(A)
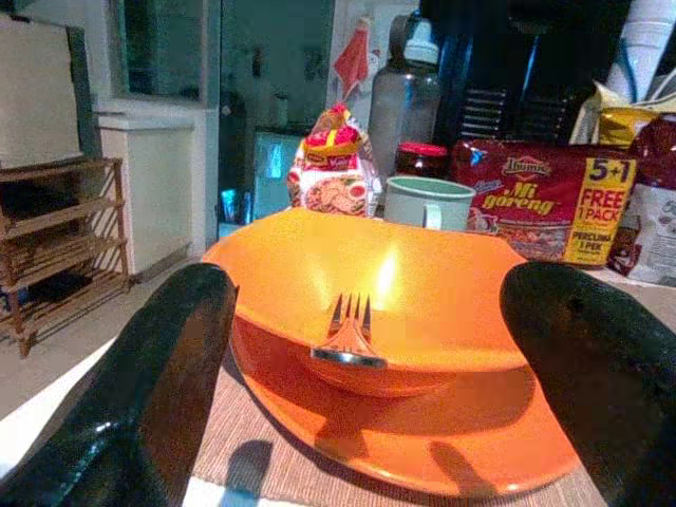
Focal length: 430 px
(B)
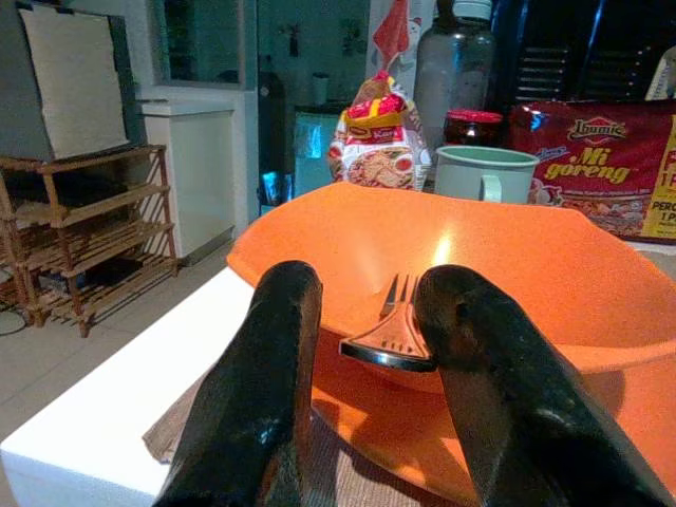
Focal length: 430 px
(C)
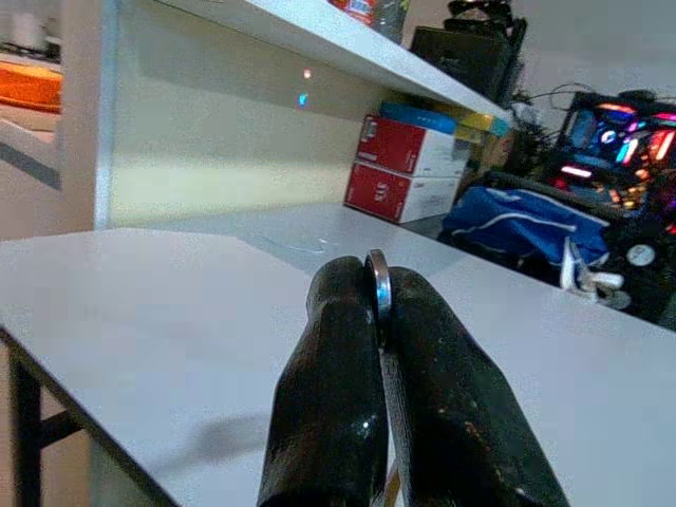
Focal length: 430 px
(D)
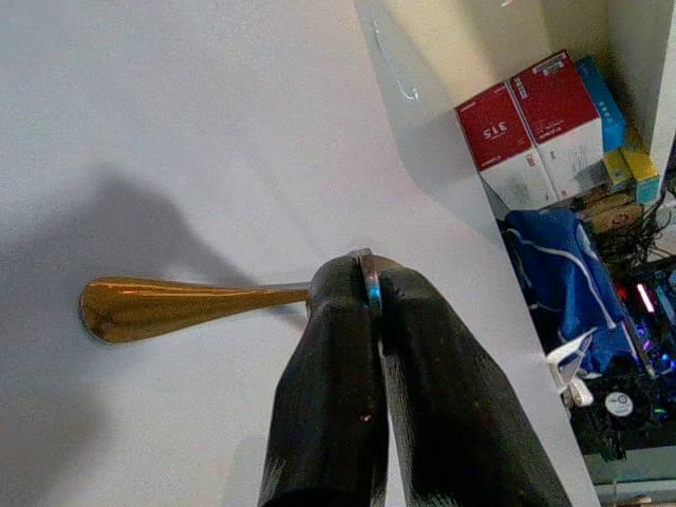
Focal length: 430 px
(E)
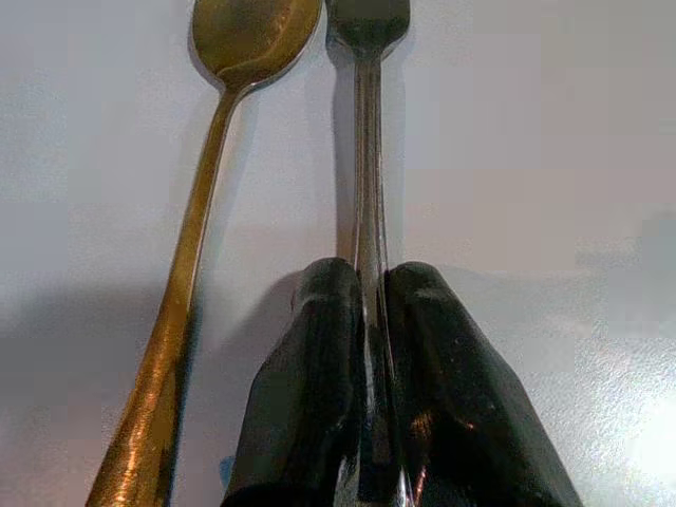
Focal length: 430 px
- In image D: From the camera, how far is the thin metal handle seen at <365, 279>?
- In camera coordinates, the thin metal handle seen at <365, 279> has a depth of 8.8 cm.
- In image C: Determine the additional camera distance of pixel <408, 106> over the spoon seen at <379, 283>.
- Compared with the spoon seen at <379, 283>, pixel <408, 106> is farther from the lens by 94.6 cm.
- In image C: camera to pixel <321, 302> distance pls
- The z-distance from the camera to pixel <321, 302> is 7.9 cm.
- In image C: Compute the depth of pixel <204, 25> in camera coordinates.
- The distance between the camera and pixel <204, 25> comes out to 54.5 cm.
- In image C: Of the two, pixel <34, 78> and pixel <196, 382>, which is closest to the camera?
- Measured from the camera, the closer of pixel <34, 78> and pixel <196, 382> is pixel <196, 382>.
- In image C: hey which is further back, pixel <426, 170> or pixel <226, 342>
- As for pixel <426, 170> and pixel <226, 342>, the farther away is pixel <426, 170>.
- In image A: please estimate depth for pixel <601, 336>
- Looking through the camera, pixel <601, 336> is about 7.0 cm away.
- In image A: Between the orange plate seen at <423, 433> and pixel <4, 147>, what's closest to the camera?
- From the camera's viewpoint, the closer of the orange plate seen at <423, 433> and pixel <4, 147> is the orange plate seen at <423, 433>.
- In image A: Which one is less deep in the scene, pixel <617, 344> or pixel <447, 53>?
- Looking at pixel <617, 344> and pixel <447, 53>, the camera sits closer to pixel <617, 344>.
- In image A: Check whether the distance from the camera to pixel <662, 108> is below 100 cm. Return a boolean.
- True
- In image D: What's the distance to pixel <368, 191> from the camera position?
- From where the picture was taken, pixel <368, 191> is about 28.4 cm away.
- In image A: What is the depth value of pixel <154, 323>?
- Pixel <154, 323> appears at a camera distance of 6.9 cm.
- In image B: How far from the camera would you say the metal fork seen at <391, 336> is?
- From where the picture was taken, the metal fork seen at <391, 336> is about 11.6 cm away.
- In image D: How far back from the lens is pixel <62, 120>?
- The distance from the camera to pixel <62, 120> is 12.1 cm.
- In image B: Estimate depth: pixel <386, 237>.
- The camera is separated from pixel <386, 237> by 25.7 cm.
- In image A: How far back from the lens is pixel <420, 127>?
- The distance between the camera and pixel <420, 127> comes out to 55.2 cm.
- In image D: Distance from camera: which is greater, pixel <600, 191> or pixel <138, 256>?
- Looking at pixel <600, 191> and pixel <138, 256>, the one further back is pixel <600, 191>.
